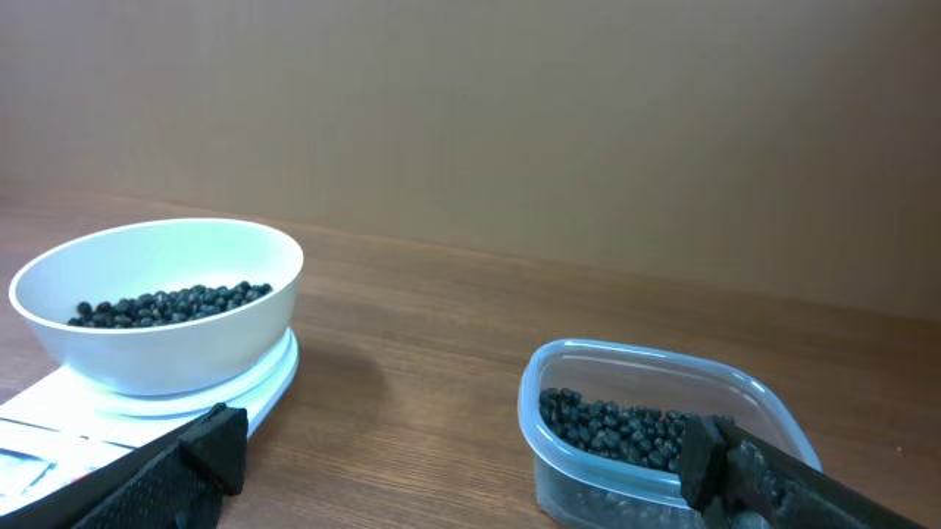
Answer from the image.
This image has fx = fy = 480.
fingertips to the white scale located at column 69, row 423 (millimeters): 317
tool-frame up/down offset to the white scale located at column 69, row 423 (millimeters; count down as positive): 139
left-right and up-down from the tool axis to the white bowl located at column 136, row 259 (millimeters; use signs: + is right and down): (-258, 79)
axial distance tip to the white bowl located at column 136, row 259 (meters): 0.262
